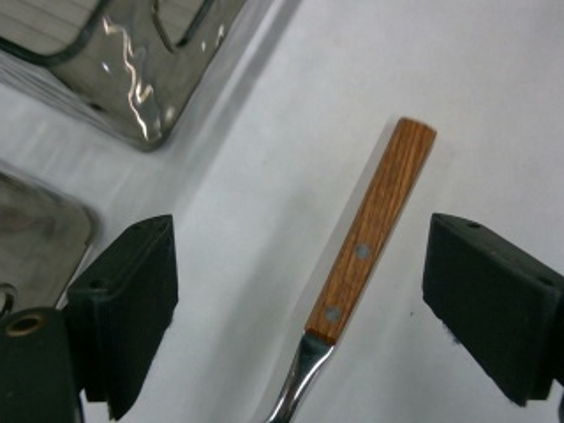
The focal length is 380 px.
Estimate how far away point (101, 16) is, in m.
0.100
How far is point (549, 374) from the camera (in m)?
0.070
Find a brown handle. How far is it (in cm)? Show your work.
Position in the image: (409, 145)
Opposite edges: (321, 337), (419, 124)
Size in the image = sqrt((419 - 321)^2 + (337 - 124)^2) = 234 px
Real size: about 9.5 cm
Distance = focal length * real size / size in the image = 380 * 9.5 / 234 = 15.4 cm
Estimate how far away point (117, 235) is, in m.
0.167
